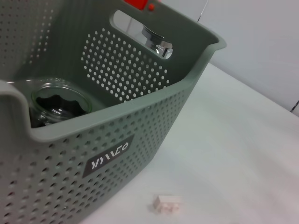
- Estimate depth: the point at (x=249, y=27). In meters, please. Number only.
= 0.836
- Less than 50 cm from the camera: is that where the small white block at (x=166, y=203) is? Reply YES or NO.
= YES
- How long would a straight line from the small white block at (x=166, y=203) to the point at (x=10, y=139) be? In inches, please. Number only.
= 9.6
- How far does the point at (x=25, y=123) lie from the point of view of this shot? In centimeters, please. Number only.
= 13.0
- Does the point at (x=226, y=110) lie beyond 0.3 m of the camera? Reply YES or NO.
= YES
